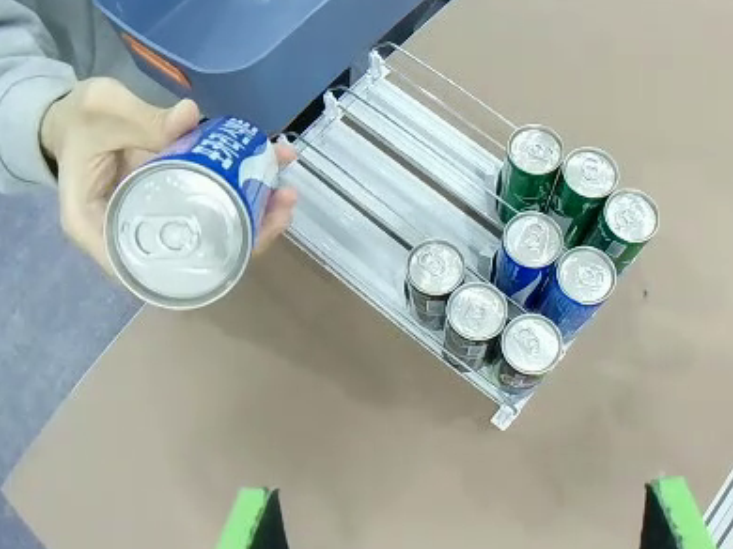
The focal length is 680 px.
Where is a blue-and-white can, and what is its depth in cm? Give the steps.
Pixel: (530, 247)
Edges: (502, 240), (548, 270)
Size in the image = sqrt((548 - 502)**2 + (270 - 240)**2) = 55 px
Physical size ~ 4.6 cm
Distance = focal length * physical size / size in the image = 680 * 4.6 / 55 = 56.9 cm
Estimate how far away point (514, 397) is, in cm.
64.3
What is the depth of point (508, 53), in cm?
79.6
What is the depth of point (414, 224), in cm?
71.2
